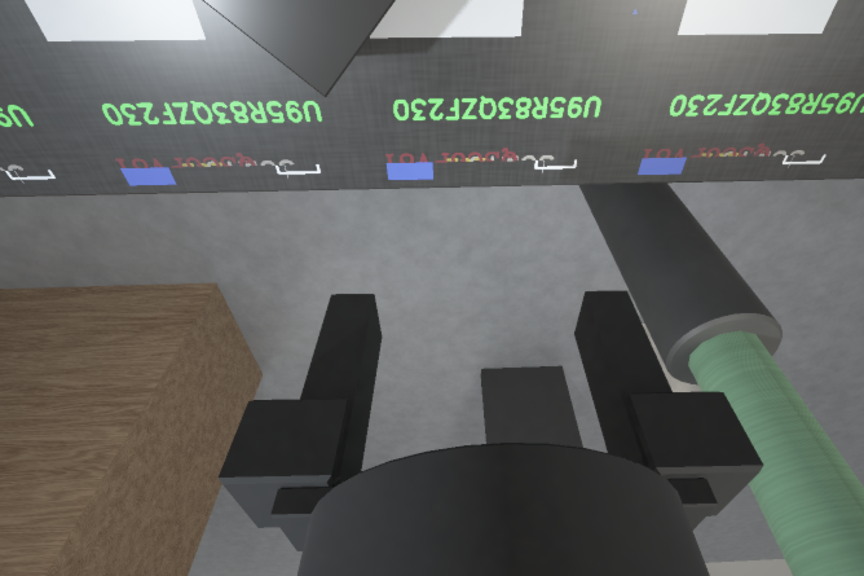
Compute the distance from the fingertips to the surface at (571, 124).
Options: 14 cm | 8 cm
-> 14 cm
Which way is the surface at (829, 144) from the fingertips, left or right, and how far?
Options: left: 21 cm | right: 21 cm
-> right: 21 cm
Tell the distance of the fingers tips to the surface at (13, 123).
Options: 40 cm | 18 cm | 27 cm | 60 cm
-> 27 cm
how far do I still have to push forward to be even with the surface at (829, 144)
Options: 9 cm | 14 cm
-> 14 cm
